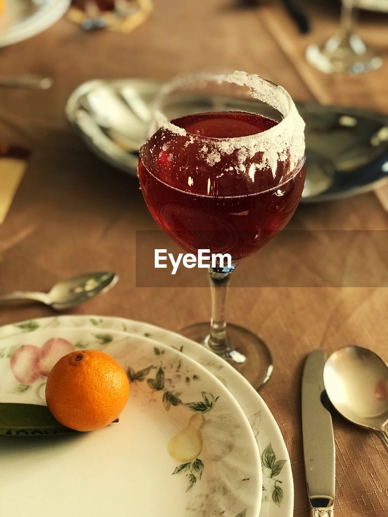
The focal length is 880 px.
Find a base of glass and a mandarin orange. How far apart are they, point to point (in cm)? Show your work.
Base of glass: at (238, 351), depth ≈ 51.0 cm
Mandarin orange: at (87, 390), depth ≈ 42.9 cm
Difference in the image plane ≈ 7.9 cm
Depth difference = 51.0 − 42.9 = 8.1 cm
Straight-line distance = √(difference in the image plane² + depth difference²) = √(7.9² + 8.1²) = 11.3 cm
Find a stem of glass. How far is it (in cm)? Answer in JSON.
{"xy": [218, 308], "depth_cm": 49.7}
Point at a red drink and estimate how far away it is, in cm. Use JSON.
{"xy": [218, 184], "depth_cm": 43.5}
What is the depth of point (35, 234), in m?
0.598
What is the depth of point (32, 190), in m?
0.639
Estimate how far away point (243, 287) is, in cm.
55.6
